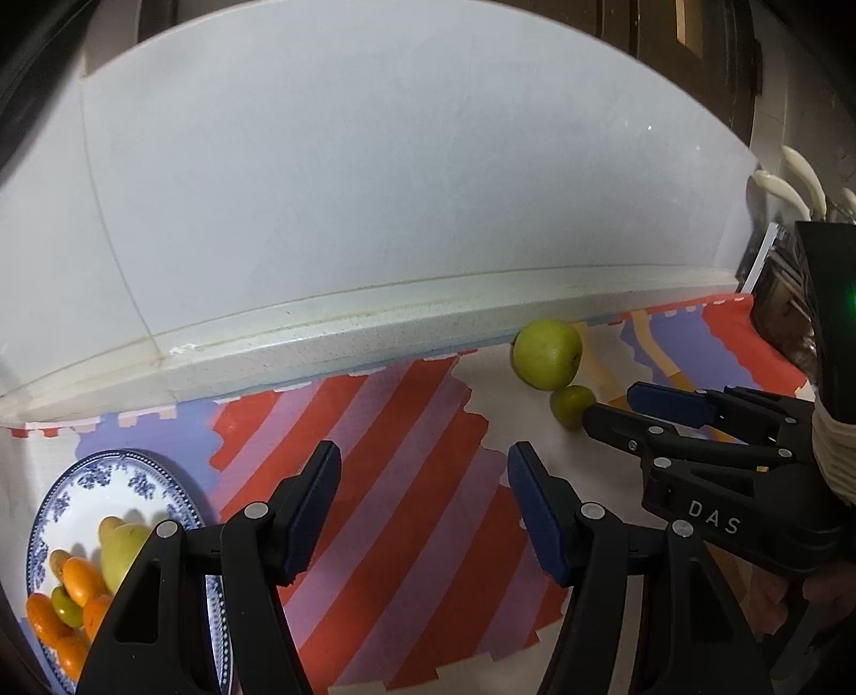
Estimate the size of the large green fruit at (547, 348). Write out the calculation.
True size ~ 4.7 cm
Edge pixels: (537, 388), (555, 319)
Size in pixels = sqrt((555 - 537)**2 + (388 - 319)**2) = 71 px
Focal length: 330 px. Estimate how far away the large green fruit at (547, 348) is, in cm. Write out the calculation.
Depth = focal length * true size / size in pixels = 330 * 4.7 / 71 = 21.8 cm
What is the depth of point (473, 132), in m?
0.15
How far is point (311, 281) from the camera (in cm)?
18.7
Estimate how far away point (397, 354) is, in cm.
22.5
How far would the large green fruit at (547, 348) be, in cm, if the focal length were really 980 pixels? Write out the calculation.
Depth = focal length * true size / size in pixels = 980 * 4.7 / 71 = 64.9 cm
